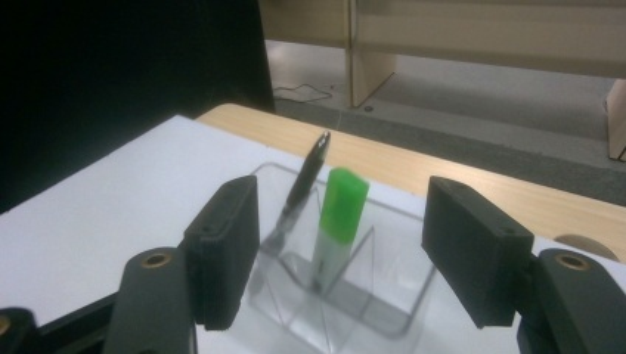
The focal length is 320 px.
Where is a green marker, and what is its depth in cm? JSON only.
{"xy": [338, 214], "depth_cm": 18.4}
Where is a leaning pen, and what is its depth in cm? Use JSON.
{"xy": [298, 189], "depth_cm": 20.1}
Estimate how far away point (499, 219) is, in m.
0.075
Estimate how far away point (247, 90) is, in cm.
147.2
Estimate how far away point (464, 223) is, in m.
0.081
